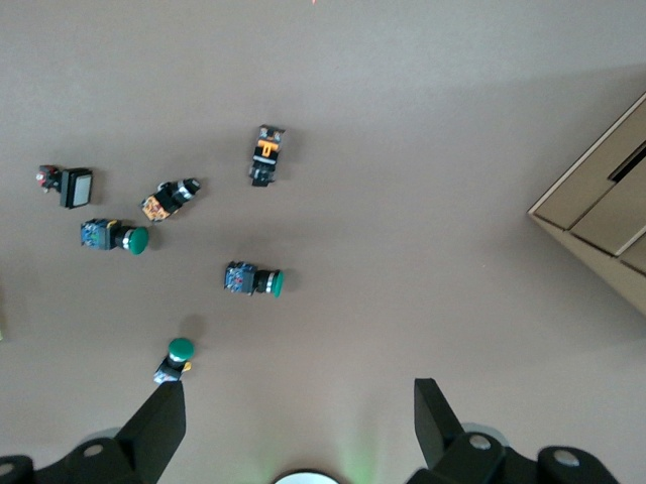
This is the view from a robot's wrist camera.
Input: Is the gap between the camera and the spot at pixel x=83, y=168 smaller than 90 centimeters?
Output: yes
Input: Checking: how far is the spot at pixel x=553, y=344 from my camera right now? Measure in centimetres. Number only.
Output: 60.2
Input: Can you measure the spot at pixel x=553, y=344 to the spot at pixel x=348, y=132? Measure in centimetres. Number only.
Output: 45.3
